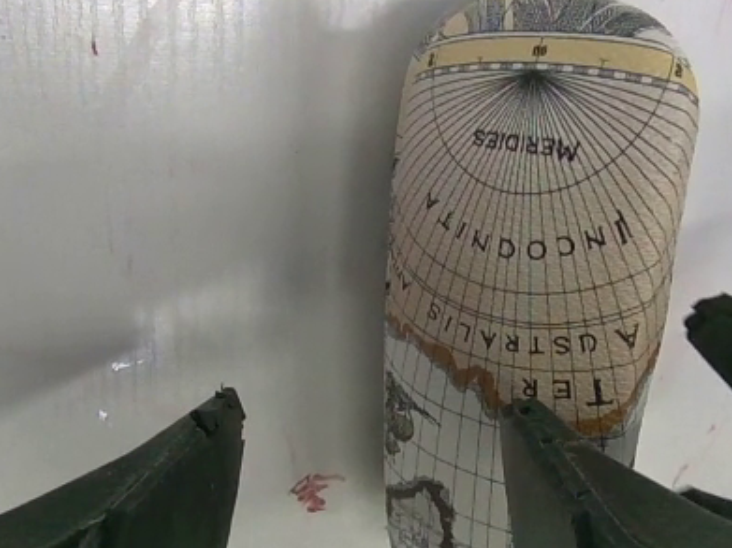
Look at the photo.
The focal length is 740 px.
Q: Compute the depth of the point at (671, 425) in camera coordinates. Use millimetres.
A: 332 millimetres.
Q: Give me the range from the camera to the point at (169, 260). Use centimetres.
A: 16.3 centimetres.
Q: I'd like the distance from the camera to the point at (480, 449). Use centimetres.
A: 15.3 centimetres.
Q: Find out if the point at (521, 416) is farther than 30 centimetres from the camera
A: No.
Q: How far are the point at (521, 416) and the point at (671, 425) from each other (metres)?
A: 0.238 metres.
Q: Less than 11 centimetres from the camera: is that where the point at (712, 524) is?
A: Yes.
